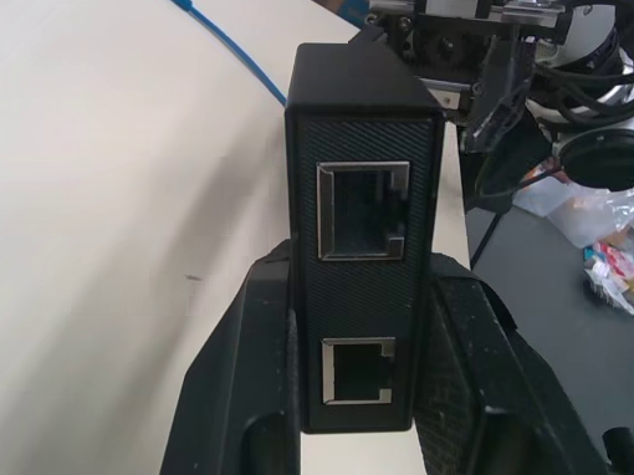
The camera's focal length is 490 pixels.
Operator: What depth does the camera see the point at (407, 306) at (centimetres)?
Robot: About 7.6 centimetres.
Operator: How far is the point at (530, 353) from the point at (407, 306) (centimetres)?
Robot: About 1.8 centimetres.
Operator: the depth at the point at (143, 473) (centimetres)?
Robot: About 16.1 centimetres.
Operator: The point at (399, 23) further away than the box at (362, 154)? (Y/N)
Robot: Y.
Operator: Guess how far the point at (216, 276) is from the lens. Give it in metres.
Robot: About 0.233 metres.
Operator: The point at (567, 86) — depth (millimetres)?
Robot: About 297 millimetres.
